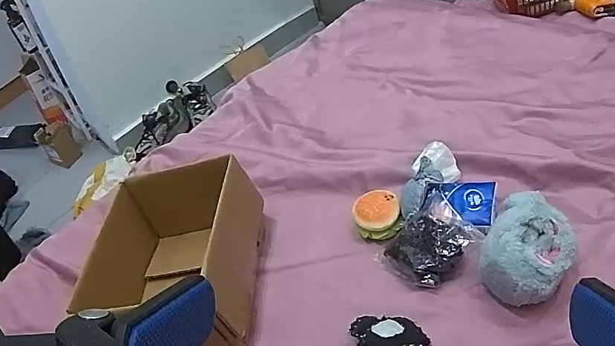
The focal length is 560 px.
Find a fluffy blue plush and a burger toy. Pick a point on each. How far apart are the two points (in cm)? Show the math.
Fluffy blue plush: pixel (527, 249), depth ≈ 41.6 cm
Burger toy: pixel (377, 215), depth ≈ 52.0 cm
Gap across the image ≈ 12.0 cm
Depth gap = 52.0 - 41.6 = 10.4 cm
Straight-line distance = √(gap across the image² + depth gap²) = √(12.0² + 10.4²) = 15.9 cm
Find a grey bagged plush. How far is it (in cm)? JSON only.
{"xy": [427, 178], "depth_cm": 51.7}
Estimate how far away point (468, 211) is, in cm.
49.9
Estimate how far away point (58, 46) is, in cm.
137.0
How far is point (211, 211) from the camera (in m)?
0.59
